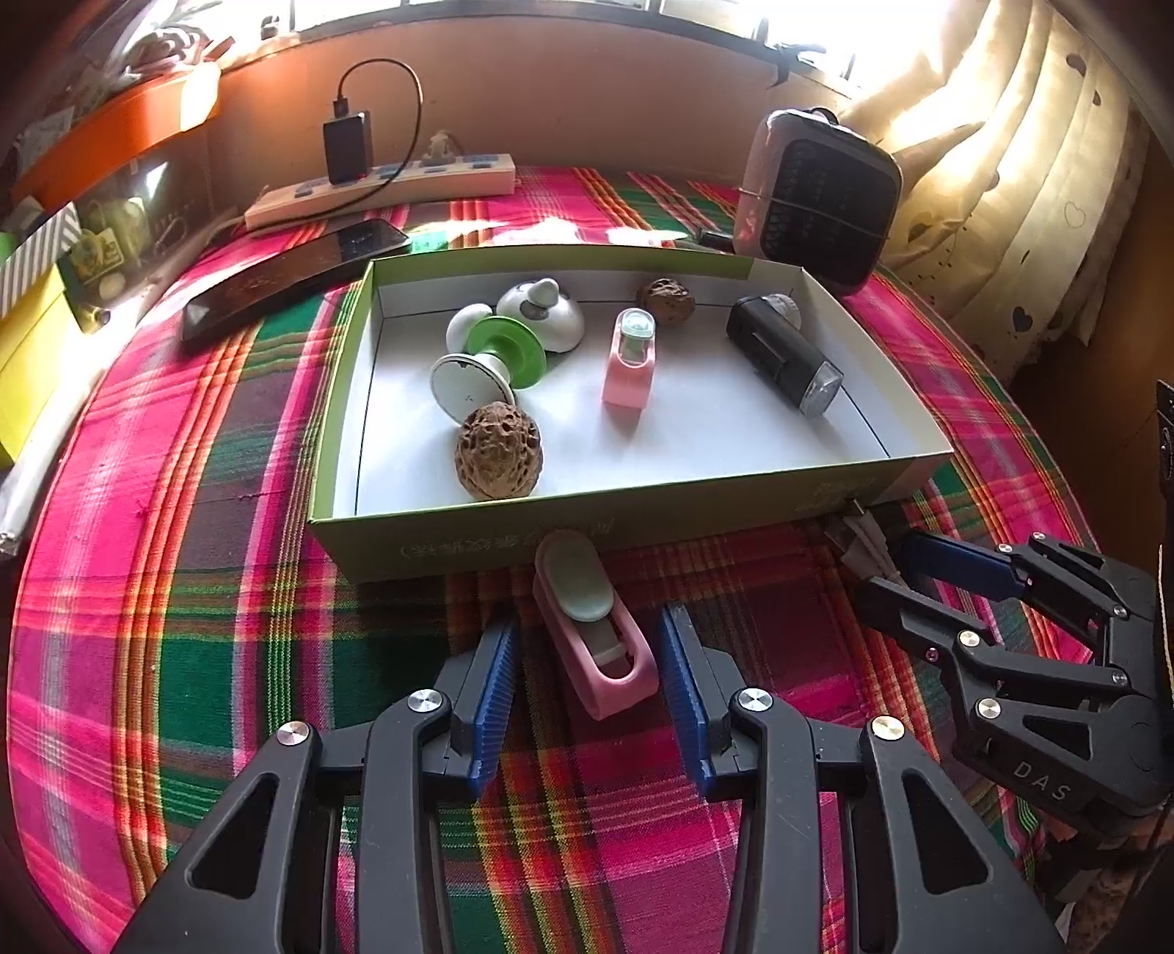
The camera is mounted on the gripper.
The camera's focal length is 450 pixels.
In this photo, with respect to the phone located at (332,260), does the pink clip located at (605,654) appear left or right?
right
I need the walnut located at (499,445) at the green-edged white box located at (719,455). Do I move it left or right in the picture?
right
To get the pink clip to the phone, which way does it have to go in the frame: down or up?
up
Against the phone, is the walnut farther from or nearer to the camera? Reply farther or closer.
closer
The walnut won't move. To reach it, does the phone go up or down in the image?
down
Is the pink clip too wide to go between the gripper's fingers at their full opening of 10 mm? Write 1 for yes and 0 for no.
1
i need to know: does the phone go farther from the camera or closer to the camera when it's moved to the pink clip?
closer
